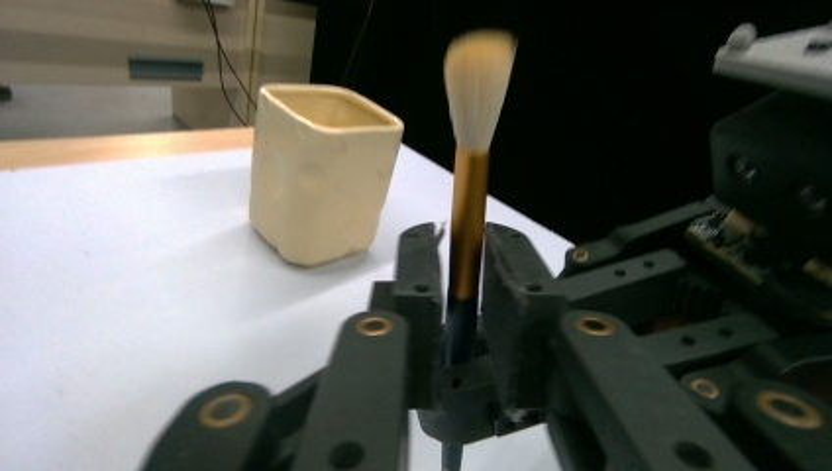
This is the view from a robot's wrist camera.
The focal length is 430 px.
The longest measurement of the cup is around 137 mm.
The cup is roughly 96 mm across.
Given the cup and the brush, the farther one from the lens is the cup.
